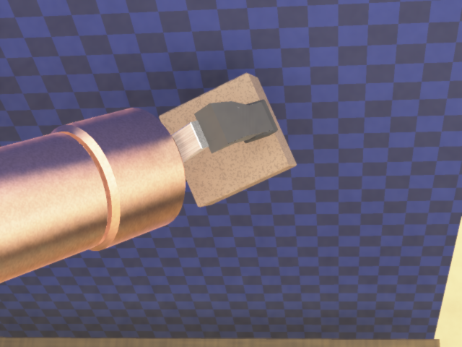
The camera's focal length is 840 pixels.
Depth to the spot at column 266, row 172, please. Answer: around 20.2 inches
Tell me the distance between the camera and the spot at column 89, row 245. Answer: around 17.4 inches
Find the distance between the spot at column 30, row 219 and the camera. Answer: around 15.8 inches
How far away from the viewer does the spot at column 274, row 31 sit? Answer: around 20.6 inches
